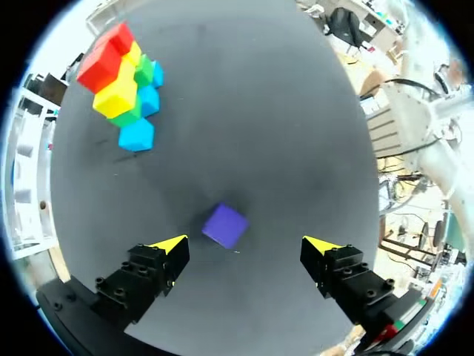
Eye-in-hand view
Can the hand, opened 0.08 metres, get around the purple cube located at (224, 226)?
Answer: yes
